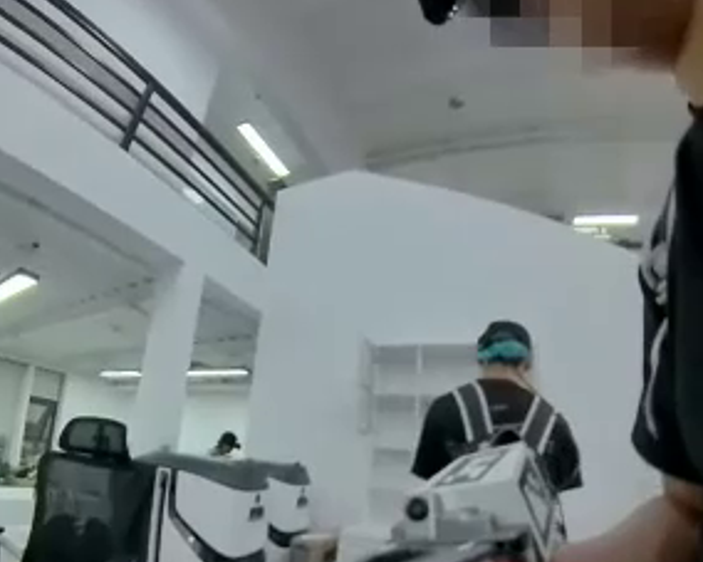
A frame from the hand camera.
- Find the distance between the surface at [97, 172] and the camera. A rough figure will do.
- Roughly 184cm.
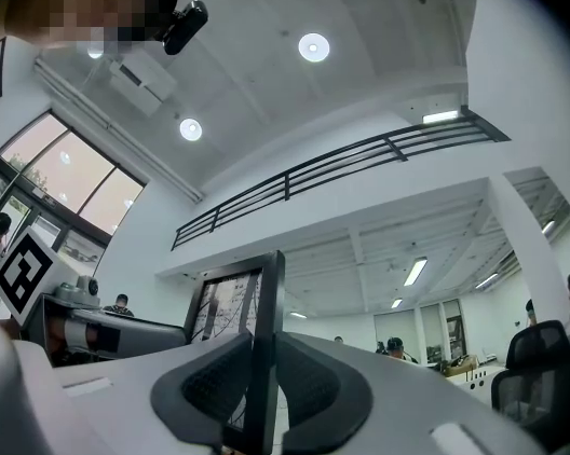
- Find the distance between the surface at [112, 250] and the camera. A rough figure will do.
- Roughly 219cm.
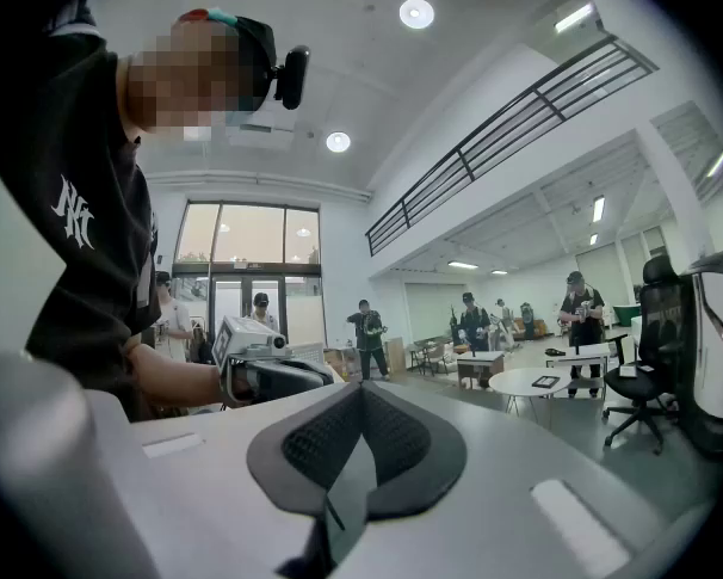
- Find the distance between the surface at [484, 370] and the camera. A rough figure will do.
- Roughly 206cm.
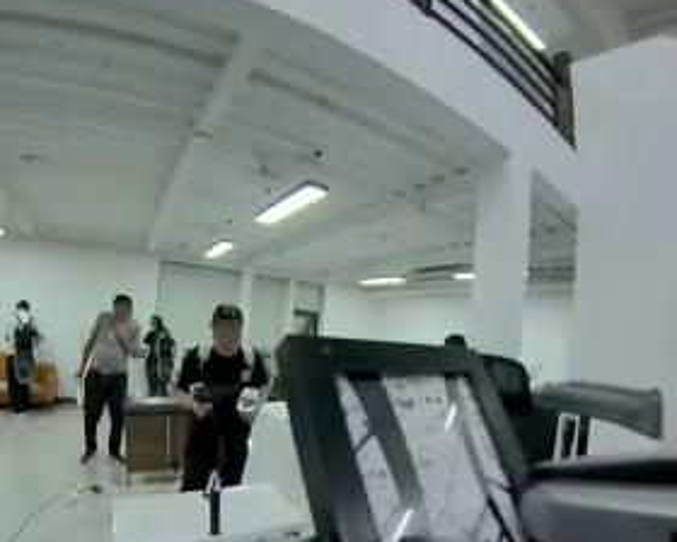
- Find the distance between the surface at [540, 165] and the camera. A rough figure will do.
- Roughly 219cm.
